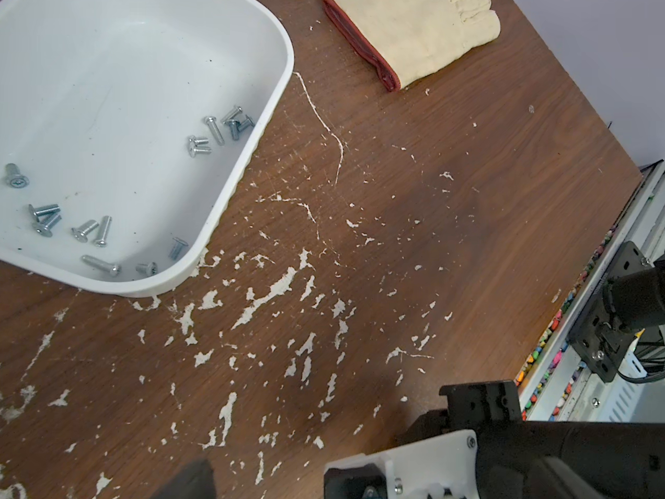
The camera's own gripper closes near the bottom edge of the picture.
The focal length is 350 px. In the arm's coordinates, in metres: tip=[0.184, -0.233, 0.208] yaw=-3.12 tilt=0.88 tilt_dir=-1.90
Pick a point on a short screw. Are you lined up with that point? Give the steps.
Short screw: pixel (83, 230)
Where the gripper would land if it went straight down: (270, 435)
Gap right in the image ≈ -0.142 m
Gap up in the image ≈ 0.130 m
Image right, in the arm's axes = (cos(yaw), sin(yaw)) = (cos(-3.12), sin(-3.12)) = (-1.000, -0.022)
Image up, in the arm's axes = (-sin(yaw), cos(yaw)) = (0.022, -1.000)
Move = gap right * image right + gap up * image up = -0.142 * (-1.000, -0.022) + 0.130 * (0.022, -1.000) = (0.145, -0.127) m
New position = tip + move = (0.184, -0.233) + (0.145, -0.127) = (0.329, -0.360) m
Length of the move = sqrt(0.145^2 + (-0.127)^2) = 0.193 m
Lined up (within 0.02 m)? 0.193 >= 0.02, so no
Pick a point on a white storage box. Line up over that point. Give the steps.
White storage box: pixel (76, 87)
Where the gripper would land if it went straight down: (270, 435)
Gap right in the image ≈ -0.170 m
Gap up in the image ≈ 0.241 m
Image right, in the arm's axes = (cos(yaw), sin(yaw)) = (cos(-3.12), sin(-3.12)) = (-1.000, -0.022)
Image up, in the arm's axes = (-sin(yaw), cos(yaw)) = (0.022, -1.000)
Move = gap right * image right + gap up * image up = -0.170 * (-1.000, -0.022) + 0.241 * (0.022, -1.000) = (0.175, -0.237) m
New position = tip + move = (0.184, -0.233) + (0.175, -0.237) = (0.359, -0.470) m
Length of the move = sqrt(0.175^2 + (-0.237)^2) = 0.295 m
Lined up before the move (within 0.02 m)? 0.295 >= 0.02, so no
